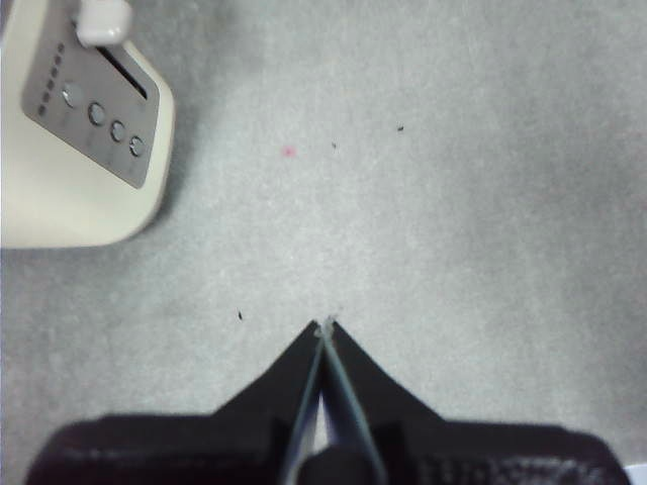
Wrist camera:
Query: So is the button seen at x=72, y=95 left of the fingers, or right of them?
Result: left
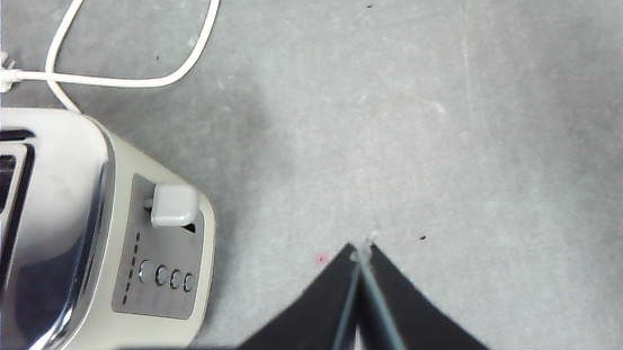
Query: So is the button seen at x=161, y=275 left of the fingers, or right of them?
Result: left
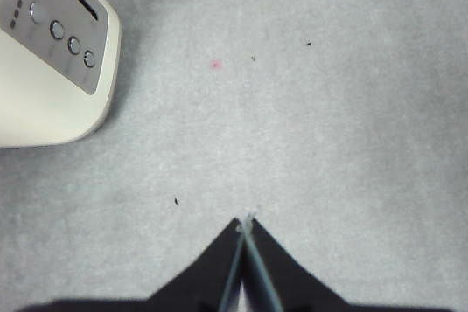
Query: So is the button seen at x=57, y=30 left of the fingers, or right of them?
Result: left
